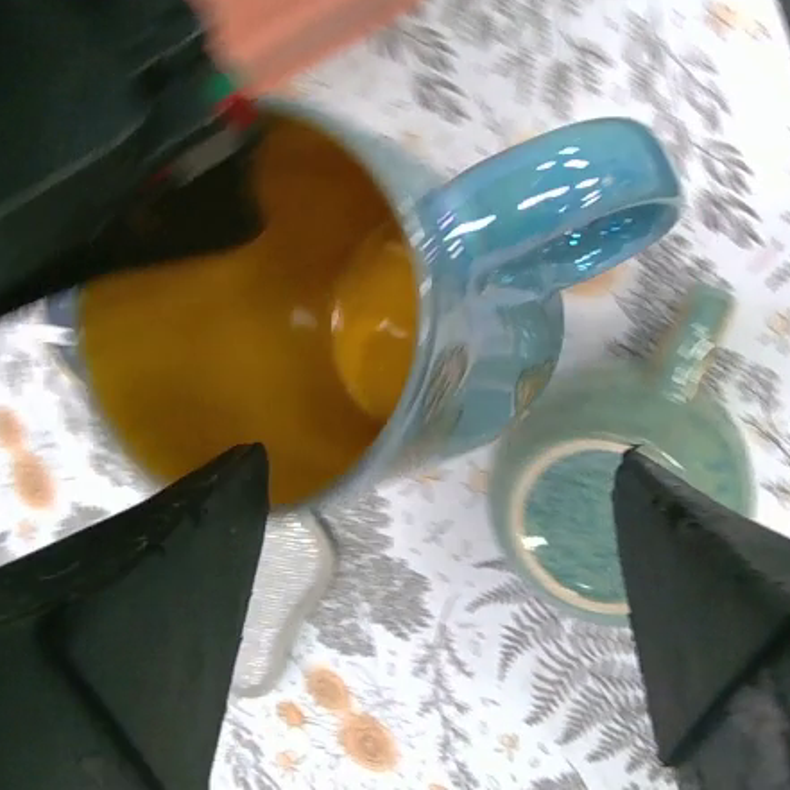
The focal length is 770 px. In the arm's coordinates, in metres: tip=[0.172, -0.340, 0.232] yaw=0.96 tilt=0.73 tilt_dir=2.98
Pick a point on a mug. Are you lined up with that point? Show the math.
Mug: pixel (626, 405)
Where the gripper would land, going straight down: (624, 307)
Offset right in the image: about 0.015 m
Offset up in the image: about -0.025 m
Image right, in the arm's axes = (cos(yaw), sin(yaw)) = (cos(0.96), sin(0.96)) = (0.574, 0.819)
Image up, in the arm's axes = (-sin(yaw), cos(yaw)) = (-0.819, 0.574)
Move = offset right * image right + offset up * image up = 0.015 * (0.574, 0.819) + (-0.025) * (-0.819, 0.574) = (0.029, -0.002) m
New position = tip + move = (0.172, -0.340) + (0.029, -0.002) = (0.201, -0.342) m
Length of the move = sqrt(0.029^2 + (-0.002)^2) = 0.029 m
Lined up (within 0.02 m)? 0.029 >= 0.02, so no
